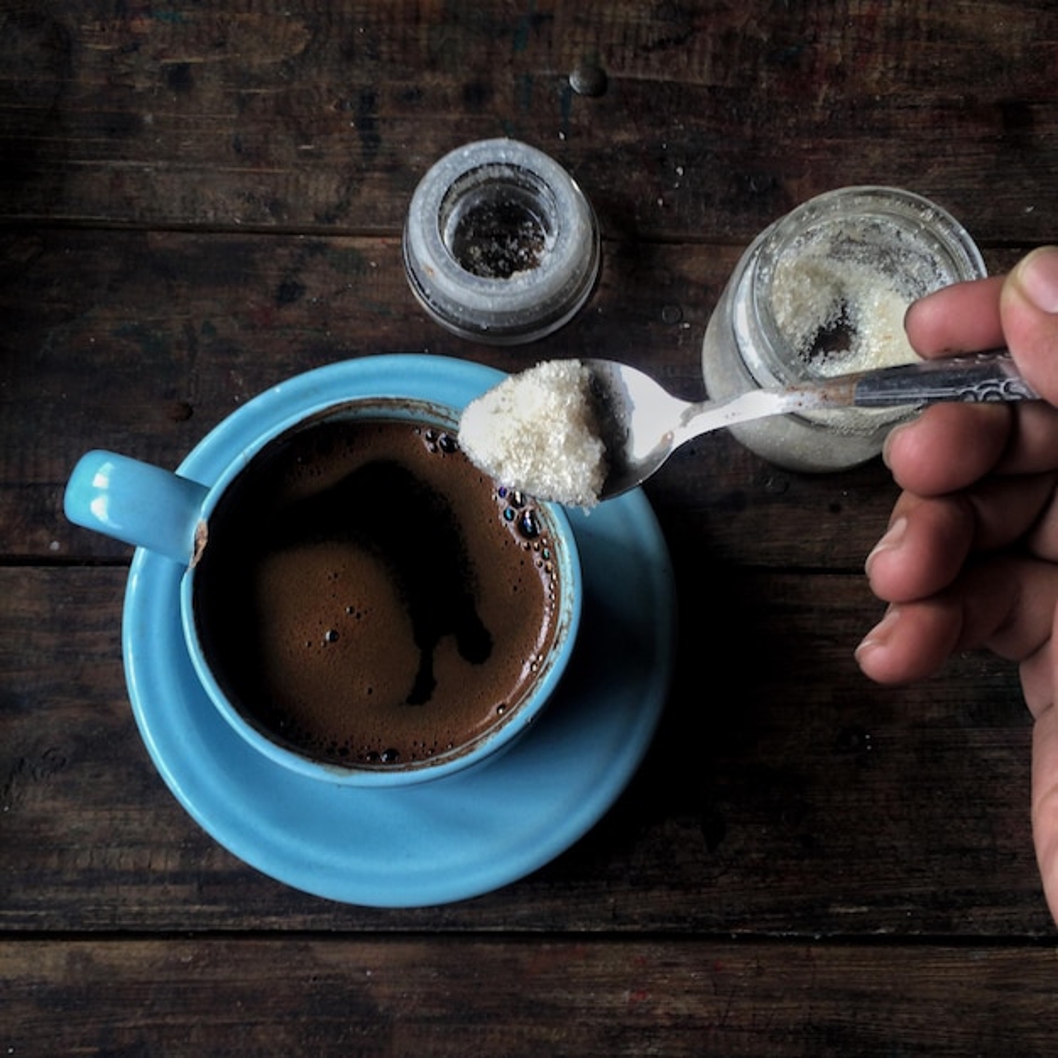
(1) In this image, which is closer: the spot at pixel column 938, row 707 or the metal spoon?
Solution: The metal spoon.
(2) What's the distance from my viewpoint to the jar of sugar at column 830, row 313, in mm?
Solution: 385 millimetres.
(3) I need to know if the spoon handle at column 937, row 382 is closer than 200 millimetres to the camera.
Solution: Nope.
